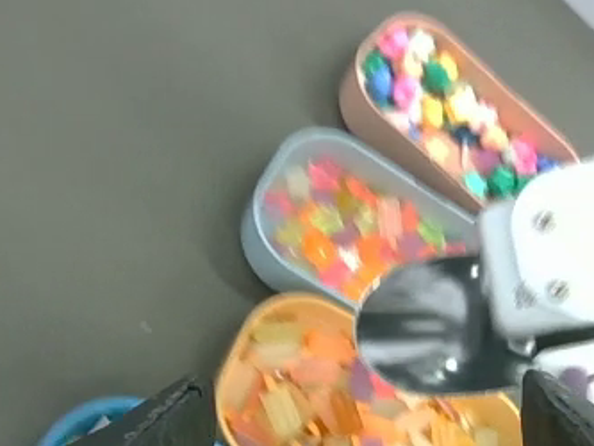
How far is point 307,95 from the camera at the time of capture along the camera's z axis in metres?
0.503

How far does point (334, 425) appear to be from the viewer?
38.8 centimetres

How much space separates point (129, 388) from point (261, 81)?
0.229m

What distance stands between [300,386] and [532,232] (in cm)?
23.0

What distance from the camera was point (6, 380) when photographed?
0.363 m

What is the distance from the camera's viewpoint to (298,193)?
1.467ft

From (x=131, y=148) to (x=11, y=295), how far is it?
0.114 meters

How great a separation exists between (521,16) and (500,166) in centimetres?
18.2

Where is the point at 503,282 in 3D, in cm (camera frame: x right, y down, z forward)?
(5.9, 1.7, 19.3)

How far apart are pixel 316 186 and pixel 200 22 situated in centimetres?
14.4

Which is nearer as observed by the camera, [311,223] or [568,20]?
[311,223]

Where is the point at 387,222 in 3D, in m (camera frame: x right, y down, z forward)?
(0.059, 0.000, 0.452)

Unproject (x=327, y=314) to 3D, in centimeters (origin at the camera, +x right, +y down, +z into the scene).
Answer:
(1.8, 5.3, 40.0)

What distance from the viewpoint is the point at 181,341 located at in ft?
1.313

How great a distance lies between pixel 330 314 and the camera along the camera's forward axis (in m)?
0.400

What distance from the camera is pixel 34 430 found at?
356mm

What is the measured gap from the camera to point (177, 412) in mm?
122

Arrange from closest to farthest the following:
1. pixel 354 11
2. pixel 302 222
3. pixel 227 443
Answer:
1. pixel 227 443
2. pixel 302 222
3. pixel 354 11

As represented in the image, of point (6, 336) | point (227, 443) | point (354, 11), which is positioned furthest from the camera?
point (354, 11)

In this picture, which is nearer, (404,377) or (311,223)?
(404,377)

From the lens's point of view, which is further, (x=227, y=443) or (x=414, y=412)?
(x=414, y=412)

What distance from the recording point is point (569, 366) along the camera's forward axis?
0.175 meters

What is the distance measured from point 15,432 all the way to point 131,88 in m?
0.220
